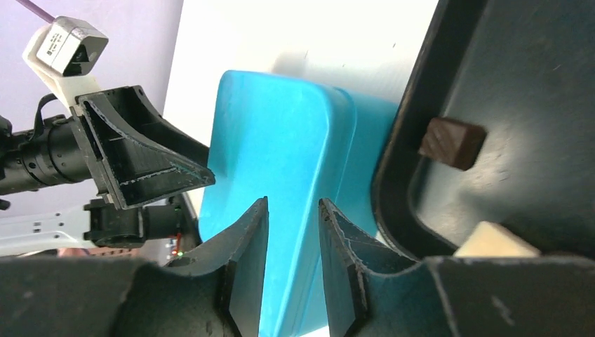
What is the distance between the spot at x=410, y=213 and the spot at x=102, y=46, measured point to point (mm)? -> 289 millimeters
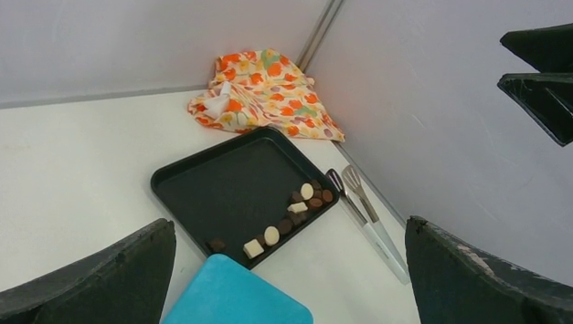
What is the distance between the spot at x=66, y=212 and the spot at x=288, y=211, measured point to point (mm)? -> 383 millimeters
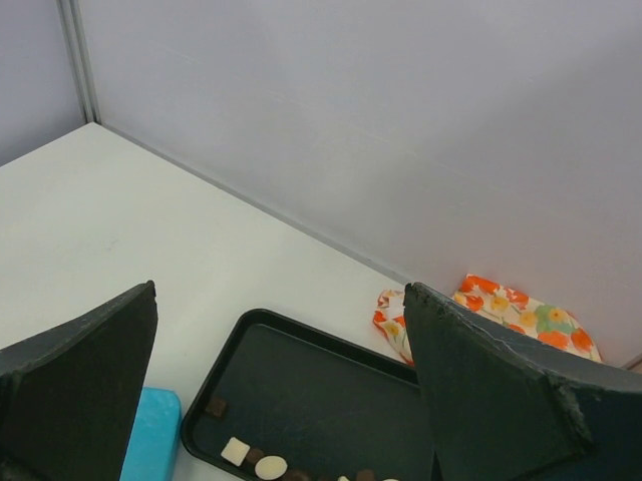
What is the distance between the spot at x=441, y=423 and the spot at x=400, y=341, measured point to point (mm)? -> 582 millimeters
